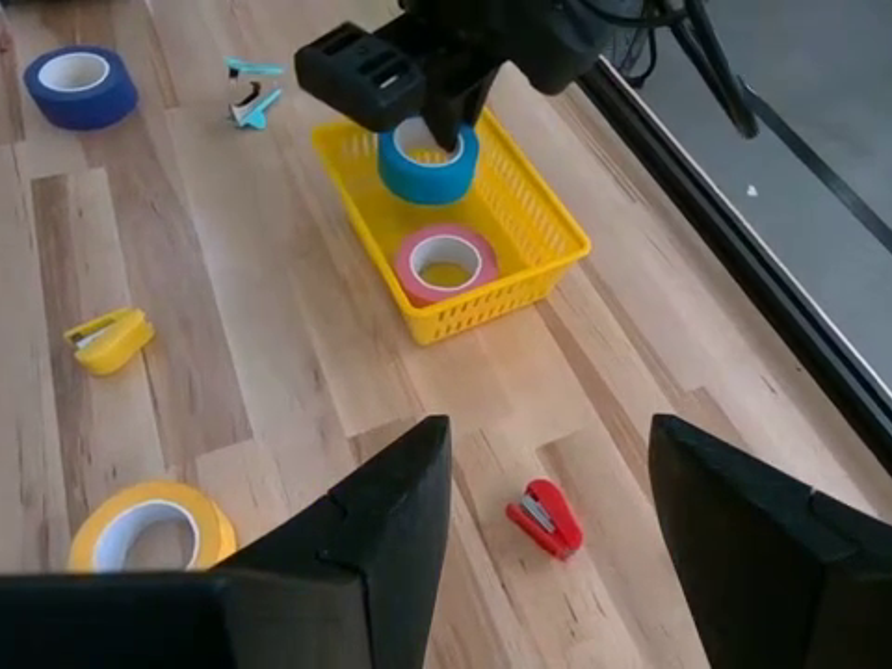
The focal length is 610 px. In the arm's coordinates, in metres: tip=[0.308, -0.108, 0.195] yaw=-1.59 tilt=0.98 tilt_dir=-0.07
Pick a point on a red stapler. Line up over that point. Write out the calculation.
Red stapler: pixel (541, 513)
Going straight down, the gripper lands at: (486, 633)
Offset right in the picture ≈ 0.026 m
Offset up in the picture ≈ 0.053 m
Picture right, in the arm's axes = (cos(yaw), sin(yaw)) = (cos(-1.59), sin(-1.59)) = (-0.019, -1.000)
Picture up, in the arm's axes = (-sin(yaw), cos(yaw)) = (1.000, -0.019)
Move = offset right · picture right + offset up · picture up = 0.026 · (-0.019, -1.000) + 0.053 · (1.000, -0.019) = (0.053, -0.027) m
Goal = tip + move = (0.308, -0.108) + (0.053, -0.027) = (0.361, -0.135) m
Length of the move = √(0.053² + (-0.027)²) = 0.059 m
Lined up already (within 0.02 m)? 0.059 ≥ 0.02, so no
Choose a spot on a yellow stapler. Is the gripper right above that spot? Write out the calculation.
Yellow stapler: pixel (108, 337)
Going straight down, the gripper lands at: (486, 633)
Offset right in the picture ≈ -0.204 m
Offset up in the picture ≈ 0.132 m
Picture right, in the arm's axes = (cos(yaw), sin(yaw)) = (cos(-1.59), sin(-1.59)) = (-0.019, -1.000)
Picture up, in the arm's axes = (-sin(yaw), cos(yaw)) = (1.000, -0.019)
Move = offset right · picture right + offset up · picture up = -0.204 · (-0.019, -1.000) + 0.132 · (1.000, -0.019) = (0.136, 0.201) m
Goal = tip + move = (0.308, -0.108) + (0.136, 0.201) = (0.444, 0.093) m
Length of the move = √(0.136² + 0.201²) = 0.243 m
Lined up (within 0.02 m)? 0.243 ≥ 0.02, so no
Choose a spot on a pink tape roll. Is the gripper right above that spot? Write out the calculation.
Pink tape roll: pixel (443, 244)
Going straight down, the gripper lands at: (486, 633)
Offset right in the picture ≈ -0.032 m
Offset up in the picture ≈ 0.209 m
Picture right, in the arm's axes = (cos(yaw), sin(yaw)) = (cos(-1.59), sin(-1.59)) = (-0.019, -1.000)
Picture up, in the arm's axes = (-sin(yaw), cos(yaw)) = (1.000, -0.019)
Move = offset right · picture right + offset up · picture up = -0.032 · (-0.019, -1.000) + 0.209 · (1.000, -0.019) = (0.210, 0.028) m
Goal = tip + move = (0.308, -0.108) + (0.210, 0.028) = (0.518, -0.080) m
Length of the move = √(0.210² + 0.028²) = 0.212 m
Lined up (within 0.02 m)? 0.212 ≥ 0.02, so no
